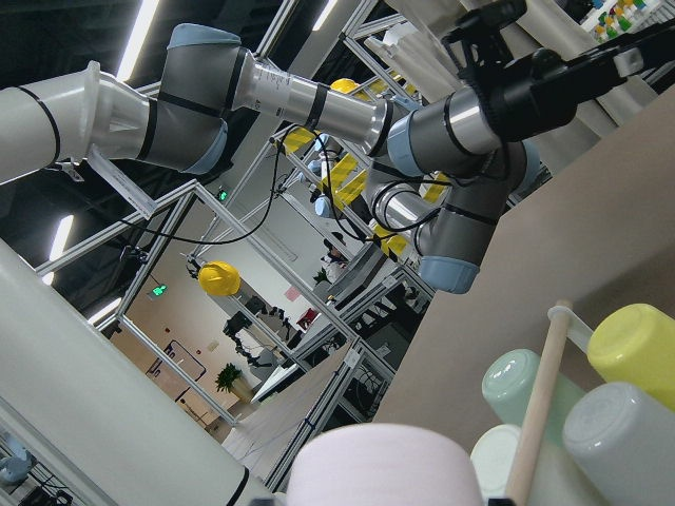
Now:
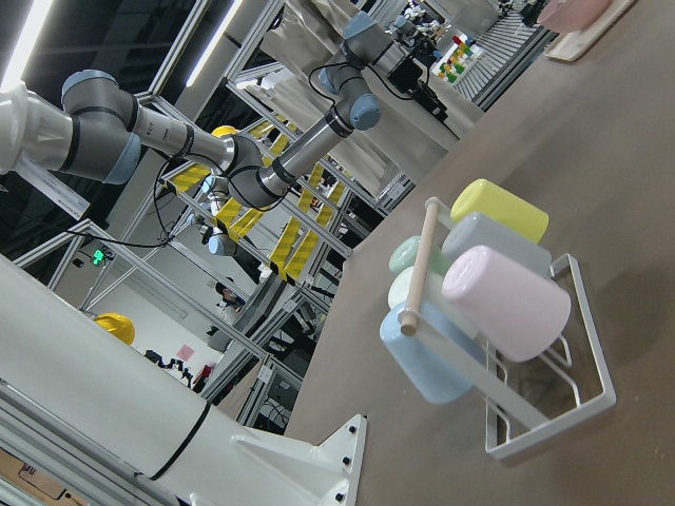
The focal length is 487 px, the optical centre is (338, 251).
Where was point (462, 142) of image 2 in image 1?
[621, 133]
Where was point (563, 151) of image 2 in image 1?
out of view
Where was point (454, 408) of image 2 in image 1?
out of view
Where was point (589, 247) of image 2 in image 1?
out of view
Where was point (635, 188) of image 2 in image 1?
out of view
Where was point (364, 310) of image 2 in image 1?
[460, 340]
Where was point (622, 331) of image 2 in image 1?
out of view
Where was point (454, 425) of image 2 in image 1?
out of view
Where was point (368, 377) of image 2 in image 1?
hidden
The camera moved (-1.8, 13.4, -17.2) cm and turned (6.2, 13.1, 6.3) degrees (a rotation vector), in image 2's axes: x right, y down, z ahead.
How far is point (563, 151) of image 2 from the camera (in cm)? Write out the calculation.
In image 1: out of view, so can't triangulate
Depth ≈ 82.7 cm
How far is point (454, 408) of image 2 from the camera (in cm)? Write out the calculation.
In image 1: out of view, so can't triangulate
Depth ≈ 58.7 cm
